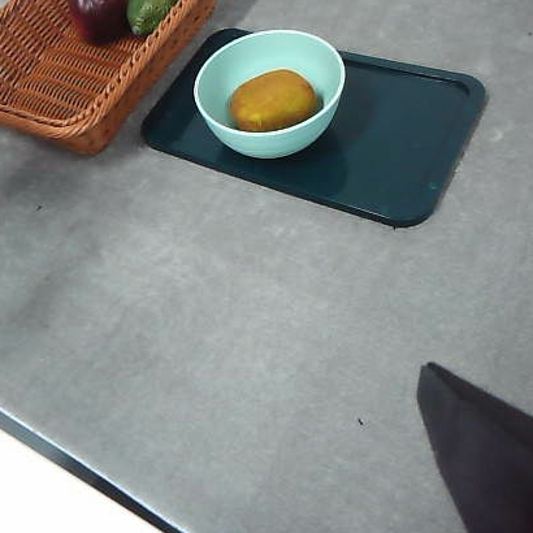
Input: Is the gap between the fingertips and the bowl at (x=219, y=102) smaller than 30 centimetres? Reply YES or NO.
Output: NO
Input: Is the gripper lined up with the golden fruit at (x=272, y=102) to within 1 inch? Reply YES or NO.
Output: NO
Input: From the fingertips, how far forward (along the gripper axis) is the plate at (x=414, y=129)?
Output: About 14.9 inches, forward only.
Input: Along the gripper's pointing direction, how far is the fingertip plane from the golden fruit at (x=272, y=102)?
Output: About 14.7 inches.
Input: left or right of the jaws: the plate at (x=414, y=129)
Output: The answer is right.
